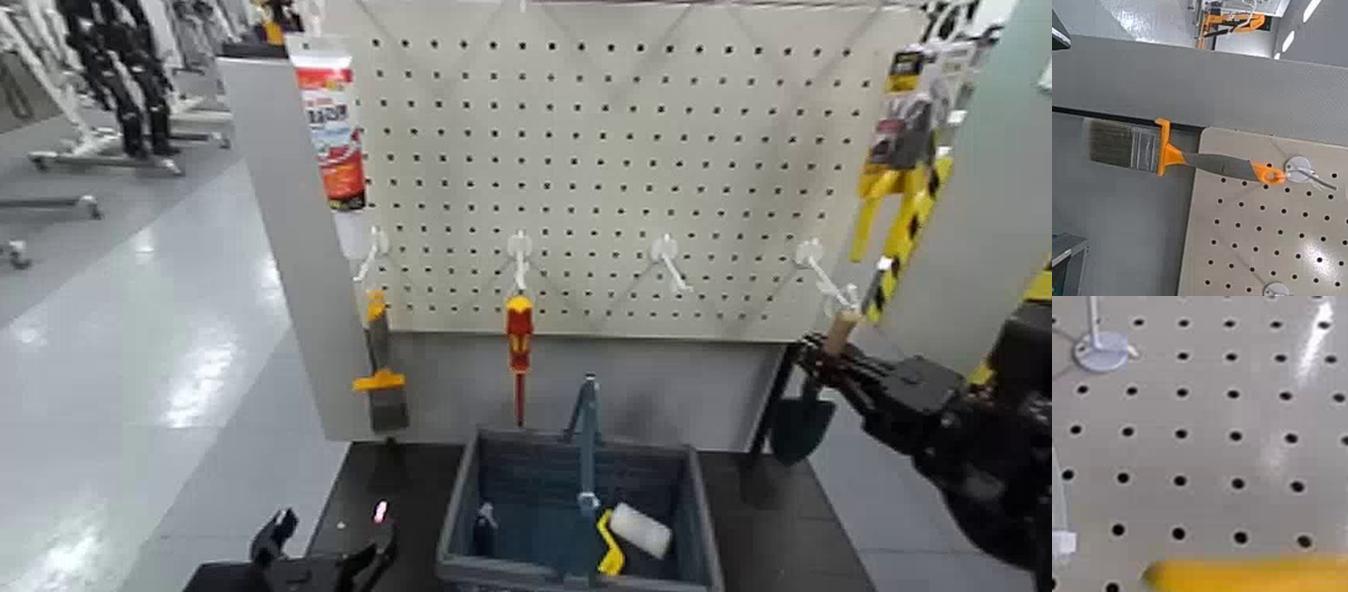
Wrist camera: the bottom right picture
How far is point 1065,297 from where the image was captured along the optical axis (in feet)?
1.11

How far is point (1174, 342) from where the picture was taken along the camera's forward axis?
0.32 m

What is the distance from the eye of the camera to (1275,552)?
0.25 m

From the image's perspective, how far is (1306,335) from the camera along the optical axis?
0.33 meters

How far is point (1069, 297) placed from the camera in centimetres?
34.0

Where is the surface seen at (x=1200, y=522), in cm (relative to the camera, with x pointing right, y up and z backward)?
(-0.1, -3.8, -25.5)

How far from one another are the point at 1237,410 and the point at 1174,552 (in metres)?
0.09

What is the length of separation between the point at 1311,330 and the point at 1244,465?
111 mm

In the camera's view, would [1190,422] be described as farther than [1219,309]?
No

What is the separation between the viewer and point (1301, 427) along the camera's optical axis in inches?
11.48

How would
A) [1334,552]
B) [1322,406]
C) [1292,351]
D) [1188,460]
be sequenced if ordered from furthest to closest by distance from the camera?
[1292,351]
[1322,406]
[1188,460]
[1334,552]

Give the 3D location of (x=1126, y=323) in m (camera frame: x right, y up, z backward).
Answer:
(-0.048, 0.079, -0.328)

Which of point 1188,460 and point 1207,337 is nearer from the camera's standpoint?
point 1188,460

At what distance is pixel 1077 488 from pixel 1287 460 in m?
0.11

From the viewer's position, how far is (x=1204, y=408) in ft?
0.96

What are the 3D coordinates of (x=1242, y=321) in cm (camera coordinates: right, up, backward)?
(2.6, 7.9, -33.5)

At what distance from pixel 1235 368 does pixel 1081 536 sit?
0.14 meters

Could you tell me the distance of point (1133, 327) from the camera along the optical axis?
327 mm

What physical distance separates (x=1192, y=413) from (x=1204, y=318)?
7.8cm

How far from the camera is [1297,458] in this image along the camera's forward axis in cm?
28.0

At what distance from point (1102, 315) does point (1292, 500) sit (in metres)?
0.17

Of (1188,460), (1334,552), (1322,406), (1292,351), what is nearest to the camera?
(1334,552)
